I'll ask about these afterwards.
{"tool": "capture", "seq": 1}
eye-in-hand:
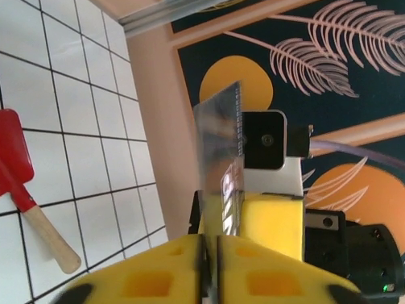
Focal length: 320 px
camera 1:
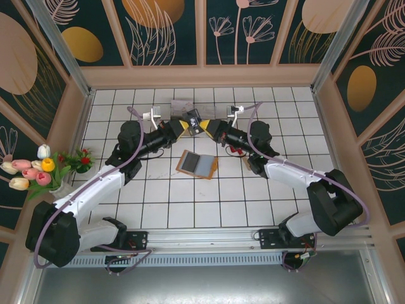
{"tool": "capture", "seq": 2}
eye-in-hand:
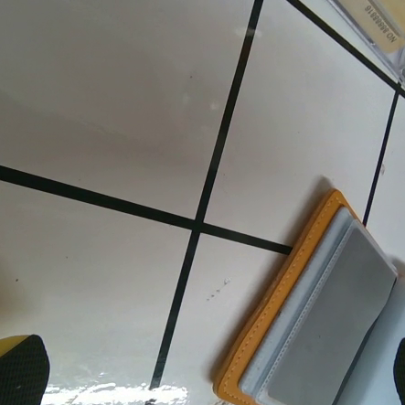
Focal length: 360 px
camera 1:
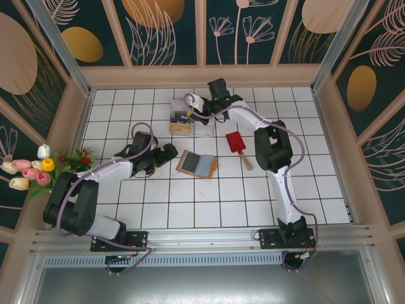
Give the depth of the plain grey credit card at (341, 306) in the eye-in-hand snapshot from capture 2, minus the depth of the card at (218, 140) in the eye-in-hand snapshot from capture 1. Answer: 8.7cm
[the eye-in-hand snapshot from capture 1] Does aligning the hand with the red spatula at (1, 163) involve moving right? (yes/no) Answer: No
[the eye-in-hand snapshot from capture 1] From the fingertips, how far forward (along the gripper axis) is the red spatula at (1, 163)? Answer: 22.6cm
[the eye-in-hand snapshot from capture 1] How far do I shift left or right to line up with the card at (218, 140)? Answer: Right 0.2cm
